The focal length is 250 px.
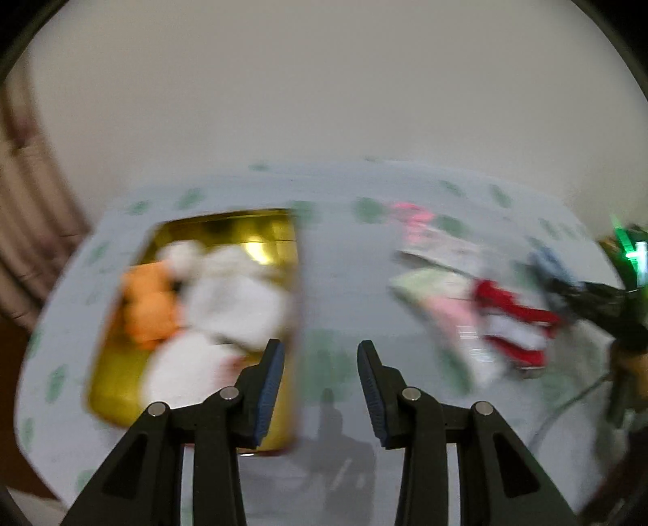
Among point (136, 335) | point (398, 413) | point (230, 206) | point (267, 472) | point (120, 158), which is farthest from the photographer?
point (120, 158)

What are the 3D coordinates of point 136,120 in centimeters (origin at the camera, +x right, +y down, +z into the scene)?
(-35.4, -30.5, 31.0)

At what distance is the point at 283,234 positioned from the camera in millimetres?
271

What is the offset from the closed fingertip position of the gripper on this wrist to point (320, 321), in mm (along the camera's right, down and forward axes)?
(1, 4, 92)

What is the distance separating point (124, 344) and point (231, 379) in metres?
0.13

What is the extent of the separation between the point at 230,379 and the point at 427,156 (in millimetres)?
460

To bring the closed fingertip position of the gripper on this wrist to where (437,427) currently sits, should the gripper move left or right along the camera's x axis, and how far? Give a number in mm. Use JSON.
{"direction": "right", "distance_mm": 35}

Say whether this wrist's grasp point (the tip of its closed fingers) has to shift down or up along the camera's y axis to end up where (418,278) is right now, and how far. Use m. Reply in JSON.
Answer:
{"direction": "up", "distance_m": 0.034}

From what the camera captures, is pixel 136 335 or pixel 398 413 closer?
pixel 398 413

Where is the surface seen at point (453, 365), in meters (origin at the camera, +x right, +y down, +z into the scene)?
(0.119, 0.077, 0.190)

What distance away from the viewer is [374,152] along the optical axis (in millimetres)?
400

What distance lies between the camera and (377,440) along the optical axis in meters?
0.16

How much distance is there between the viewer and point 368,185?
360mm

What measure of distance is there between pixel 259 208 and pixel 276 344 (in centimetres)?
26.0

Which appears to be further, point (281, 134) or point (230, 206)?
point (281, 134)

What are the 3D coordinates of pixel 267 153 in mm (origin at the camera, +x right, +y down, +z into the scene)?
(-94, -225, 403)

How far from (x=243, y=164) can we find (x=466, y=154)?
1.391ft

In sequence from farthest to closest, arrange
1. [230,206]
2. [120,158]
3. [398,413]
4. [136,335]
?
[120,158]
[230,206]
[136,335]
[398,413]

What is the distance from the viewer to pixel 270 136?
378 mm

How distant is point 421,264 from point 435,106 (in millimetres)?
295

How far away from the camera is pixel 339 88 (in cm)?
31.2

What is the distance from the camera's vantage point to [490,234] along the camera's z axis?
29.1 centimetres

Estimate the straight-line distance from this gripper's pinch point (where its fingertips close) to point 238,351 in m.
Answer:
0.07

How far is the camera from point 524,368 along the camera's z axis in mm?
172

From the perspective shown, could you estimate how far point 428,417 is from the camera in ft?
0.21

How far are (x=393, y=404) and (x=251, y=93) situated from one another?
44.0cm

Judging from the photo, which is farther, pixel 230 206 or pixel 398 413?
pixel 230 206
